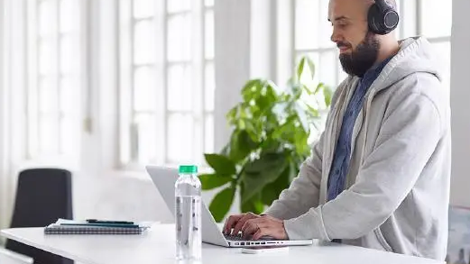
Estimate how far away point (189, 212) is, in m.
3.107
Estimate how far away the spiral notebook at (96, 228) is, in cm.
353.3
